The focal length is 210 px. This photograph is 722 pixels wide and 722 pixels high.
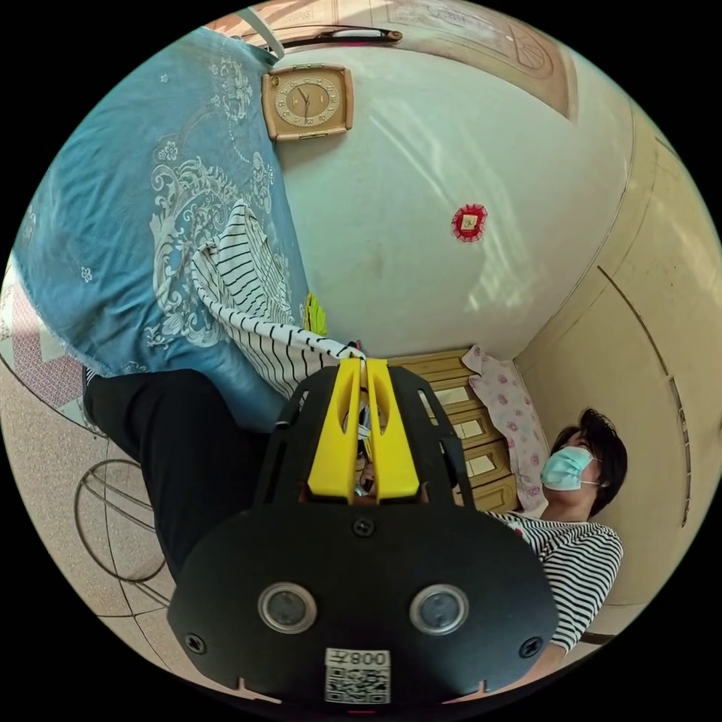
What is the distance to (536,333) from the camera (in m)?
3.729

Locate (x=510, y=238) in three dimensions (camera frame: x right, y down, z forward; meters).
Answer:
(1.742, -1.504, 1.843)

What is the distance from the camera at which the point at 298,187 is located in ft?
4.233

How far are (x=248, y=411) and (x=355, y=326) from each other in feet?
7.521

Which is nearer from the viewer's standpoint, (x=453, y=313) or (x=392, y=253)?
(x=392, y=253)

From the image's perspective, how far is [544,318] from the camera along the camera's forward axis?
10.755 ft

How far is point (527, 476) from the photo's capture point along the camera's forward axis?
2.369m

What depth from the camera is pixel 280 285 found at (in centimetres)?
124.2

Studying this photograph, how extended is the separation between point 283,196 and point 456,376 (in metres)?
3.437

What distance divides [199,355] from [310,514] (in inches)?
24.05

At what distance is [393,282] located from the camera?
2.332 metres

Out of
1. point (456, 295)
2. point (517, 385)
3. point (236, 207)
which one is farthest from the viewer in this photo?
point (517, 385)

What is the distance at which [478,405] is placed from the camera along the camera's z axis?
3171 millimetres

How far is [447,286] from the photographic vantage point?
2475 mm

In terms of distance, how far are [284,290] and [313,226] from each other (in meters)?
0.802

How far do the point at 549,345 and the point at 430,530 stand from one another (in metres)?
5.220

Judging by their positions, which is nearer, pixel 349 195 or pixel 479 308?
pixel 349 195

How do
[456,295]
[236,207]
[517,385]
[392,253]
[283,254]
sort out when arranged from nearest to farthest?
[236,207] < [283,254] < [392,253] < [456,295] < [517,385]

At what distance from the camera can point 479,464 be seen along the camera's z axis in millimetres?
2725

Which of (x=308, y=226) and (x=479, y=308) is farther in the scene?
(x=479, y=308)

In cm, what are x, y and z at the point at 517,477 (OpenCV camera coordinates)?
(241.8, 174.3, 248.7)

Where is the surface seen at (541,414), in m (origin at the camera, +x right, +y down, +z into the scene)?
(3.886, 1.034, 3.508)

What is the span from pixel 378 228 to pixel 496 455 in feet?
11.450
